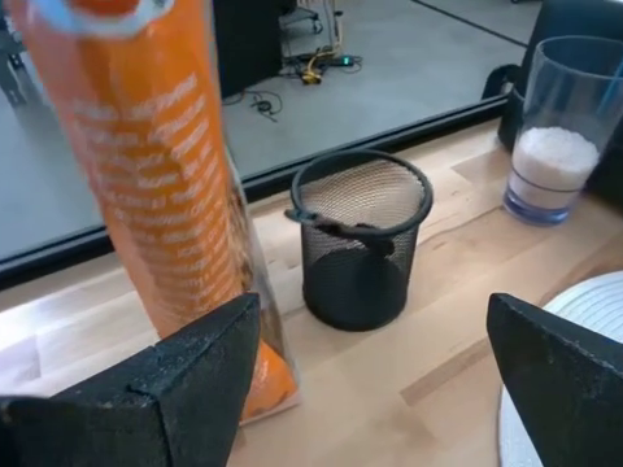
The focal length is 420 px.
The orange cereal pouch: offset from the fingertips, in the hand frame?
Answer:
Left by 2.1 in, up by 2.4 in, back by 0.3 in
